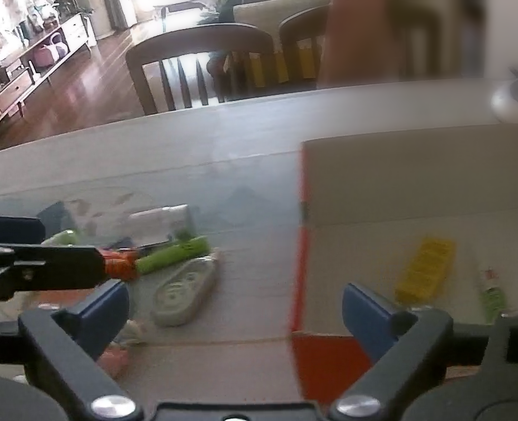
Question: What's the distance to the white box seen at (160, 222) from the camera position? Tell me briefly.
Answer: Roughly 44.5 cm.

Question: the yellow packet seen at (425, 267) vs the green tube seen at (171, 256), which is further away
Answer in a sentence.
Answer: My answer is the green tube.

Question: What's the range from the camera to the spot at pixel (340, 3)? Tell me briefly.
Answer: Approximately 98.2 cm.

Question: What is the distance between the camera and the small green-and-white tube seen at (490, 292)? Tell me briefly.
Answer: Close to 31.8 cm.

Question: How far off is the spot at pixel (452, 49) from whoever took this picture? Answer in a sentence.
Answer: It's 203.7 cm away.

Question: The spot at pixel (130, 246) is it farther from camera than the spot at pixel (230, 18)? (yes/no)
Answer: no

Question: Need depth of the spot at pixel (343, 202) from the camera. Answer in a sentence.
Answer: It's about 41.5 cm away.

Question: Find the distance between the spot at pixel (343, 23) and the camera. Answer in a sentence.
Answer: That's 100.3 cm.

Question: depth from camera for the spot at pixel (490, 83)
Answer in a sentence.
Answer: I'd estimate 62.0 cm.

